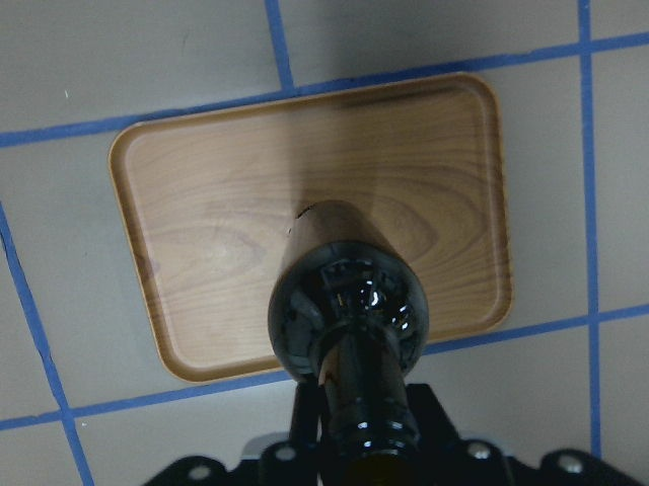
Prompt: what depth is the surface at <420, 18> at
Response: About 36.5 centimeters from the camera.

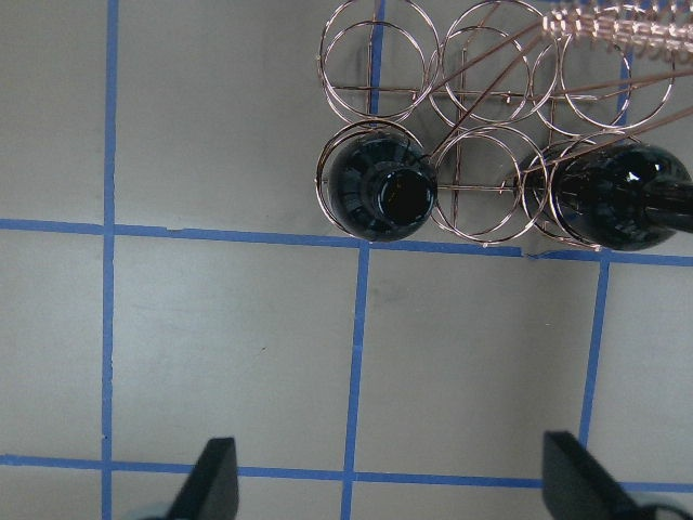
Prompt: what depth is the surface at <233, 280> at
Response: About 48.6 centimeters from the camera.

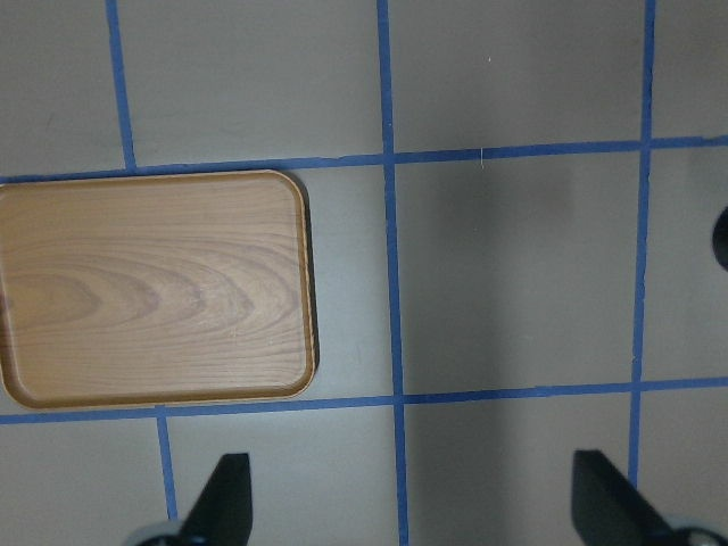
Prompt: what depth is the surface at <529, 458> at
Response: About 54.7 centimeters from the camera.

